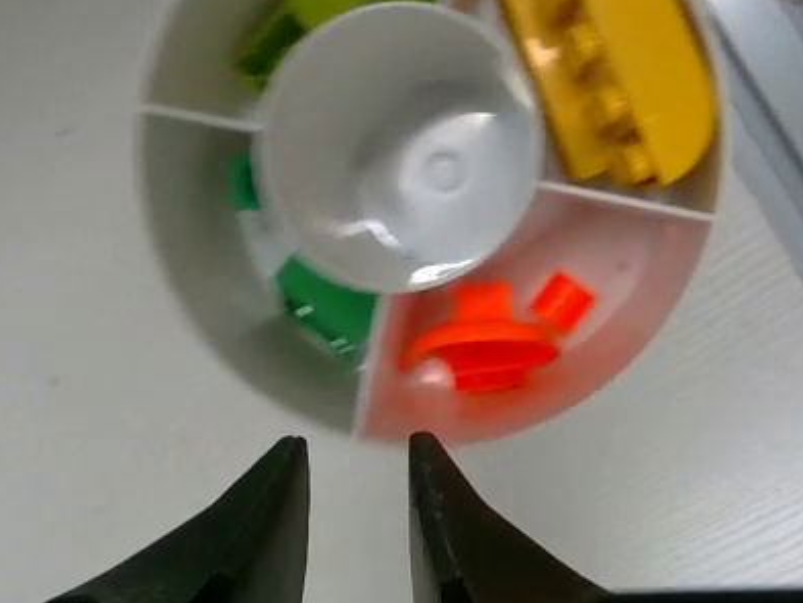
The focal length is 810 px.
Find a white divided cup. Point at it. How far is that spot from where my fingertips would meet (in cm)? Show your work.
Where the fingertips would meet: pixel (357, 451), depth ≈ 14.9 cm
White divided cup: pixel (397, 146), depth ≈ 26.6 cm
Ahead = object depth − fingertip depth = 26.6 − 14.9 = 11.7 cm
Right of the fingertips ≈ 0.9 cm
Down from the fingertips ≈ -8.5 cm
Distance = √(ahead² + right² + down²) = √(11.7² + 0.9² + (-8.5)²) = 14.5 cm
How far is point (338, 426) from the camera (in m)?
0.21
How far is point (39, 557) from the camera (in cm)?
34.7
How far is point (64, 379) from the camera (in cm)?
33.2
